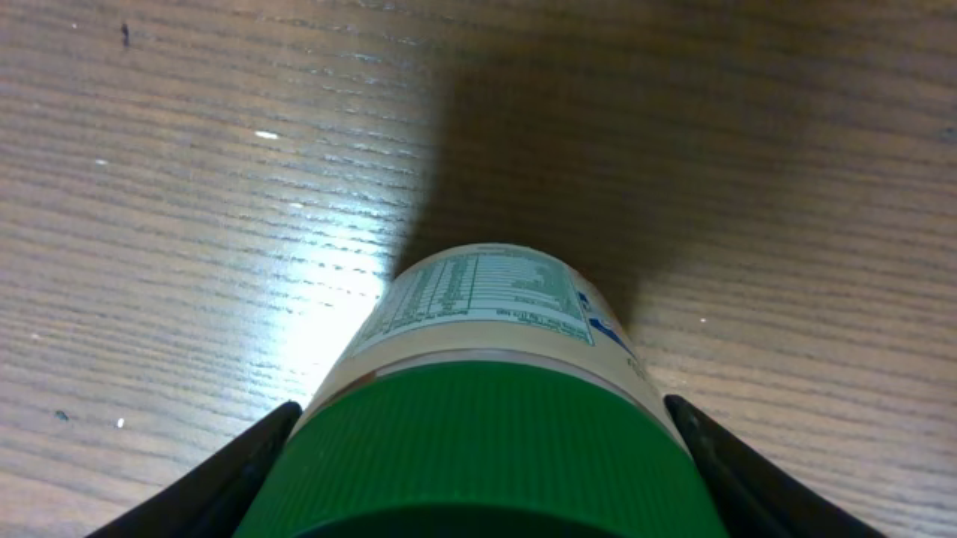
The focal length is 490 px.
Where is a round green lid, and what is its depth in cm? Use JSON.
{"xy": [500, 446], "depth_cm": 5.6}
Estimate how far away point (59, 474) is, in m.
0.152
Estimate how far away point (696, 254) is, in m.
0.119
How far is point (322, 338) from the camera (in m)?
0.132
